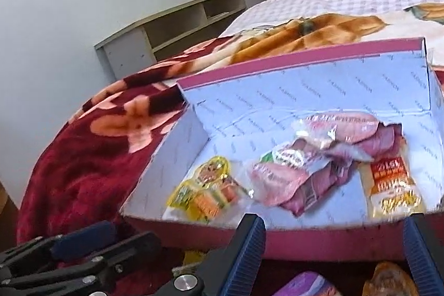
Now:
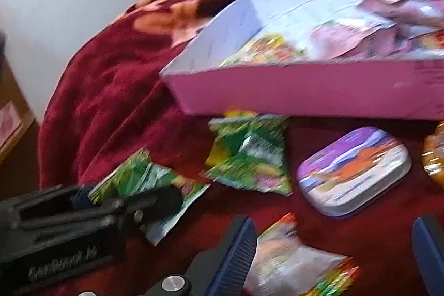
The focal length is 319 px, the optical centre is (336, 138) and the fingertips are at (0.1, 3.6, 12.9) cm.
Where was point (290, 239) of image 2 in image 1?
out of view
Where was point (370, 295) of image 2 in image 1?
out of view
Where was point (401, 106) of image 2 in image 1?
[339, 254]
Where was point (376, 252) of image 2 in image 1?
out of view
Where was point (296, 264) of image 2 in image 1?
out of view
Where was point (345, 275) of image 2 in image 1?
out of view
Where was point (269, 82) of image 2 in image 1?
[217, 237]
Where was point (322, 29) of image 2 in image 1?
[261, 169]
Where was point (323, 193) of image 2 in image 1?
out of view
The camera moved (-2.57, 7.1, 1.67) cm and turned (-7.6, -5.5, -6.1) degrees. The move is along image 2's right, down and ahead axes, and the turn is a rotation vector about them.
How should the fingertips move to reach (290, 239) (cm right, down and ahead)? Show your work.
Match in image 1: out of view, so can't triangulate
Depth by eye ≈ 14.2 cm
Right of the camera ≈ -2.1 cm
Down from the camera ≈ 4.7 cm
Offset = (right, down, depth) − fingertips = (-2.1, 4.7, 14.2) − (0.1, 3.6, 12.9) = (-2.2, 1.1, 1.3) cm
Is that point where the fingertips would close? maybe
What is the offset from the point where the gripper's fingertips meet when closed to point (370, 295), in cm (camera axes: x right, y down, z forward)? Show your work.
Match in image 1: out of view, so can't triangulate
Depth by eye ≈ 12.7 cm
Right of the camera ≈ 1.5 cm
Down from the camera ≈ 6.9 cm
Offset = (right, down, depth) − fingertips = (1.5, 6.9, 12.7) − (0.1, 3.6, 12.9) = (1.4, 3.3, -0.2) cm
Is that point where the fingertips would close? no
